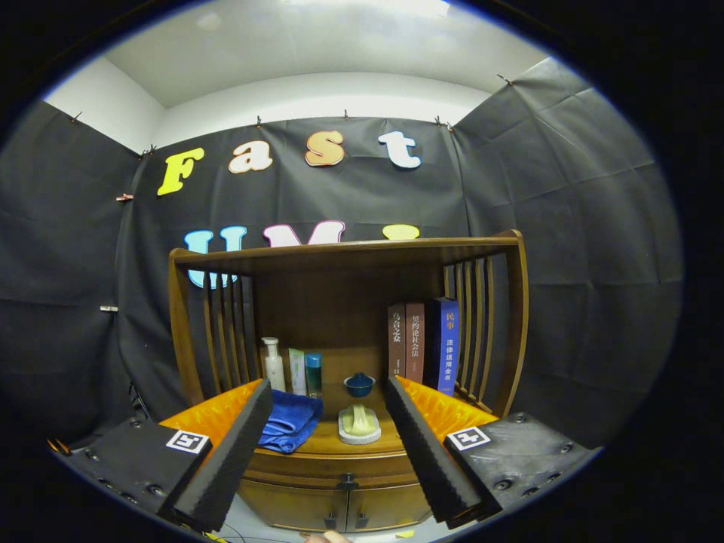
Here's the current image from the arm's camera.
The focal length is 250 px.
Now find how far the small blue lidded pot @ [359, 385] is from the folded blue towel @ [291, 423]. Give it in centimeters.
22.7 cm
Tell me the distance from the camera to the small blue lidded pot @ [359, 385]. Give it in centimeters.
51.9 cm
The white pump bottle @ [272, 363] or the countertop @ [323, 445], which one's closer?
the countertop
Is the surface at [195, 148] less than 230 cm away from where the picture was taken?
yes
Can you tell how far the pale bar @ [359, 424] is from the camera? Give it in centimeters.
33.9 cm
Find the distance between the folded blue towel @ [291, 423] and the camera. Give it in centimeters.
32.0 cm
